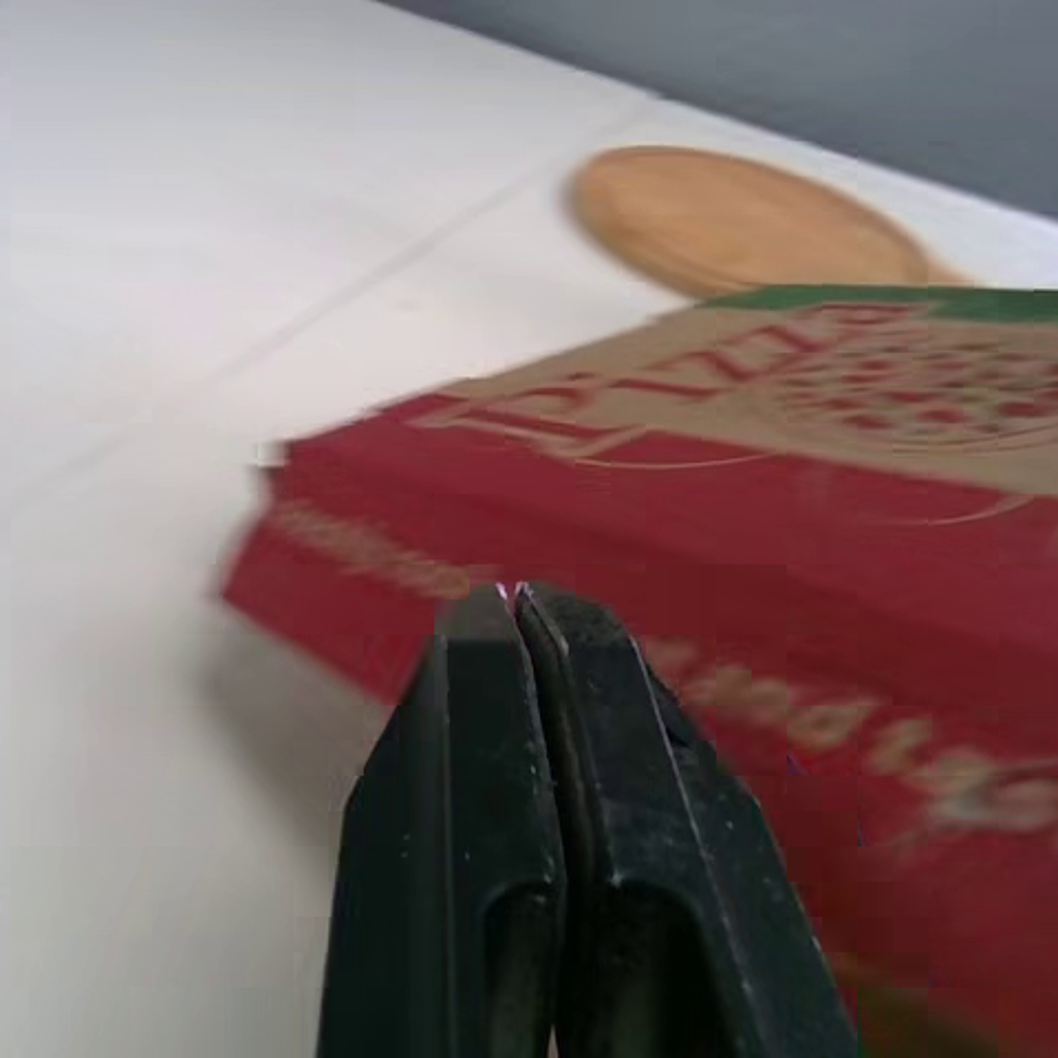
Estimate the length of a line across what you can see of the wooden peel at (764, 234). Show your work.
Actual size ≈ 20.9 cm
Edge pixels: (573, 200), (950, 268)
Size in the image = √((950 - 573)² + (268 - 200)²) = 383 px
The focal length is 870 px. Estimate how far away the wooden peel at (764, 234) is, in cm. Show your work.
Depth = focal length × actual size / size in the image = 870 × 20.9 / 383 = 47.5 cm
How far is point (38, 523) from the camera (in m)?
0.243
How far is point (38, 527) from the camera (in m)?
0.242
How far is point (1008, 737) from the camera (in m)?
0.086
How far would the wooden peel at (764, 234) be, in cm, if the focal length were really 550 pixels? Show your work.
Depth = focal length × actual size / size in the image = 550 × 20.9 / 383 = 30.0 cm
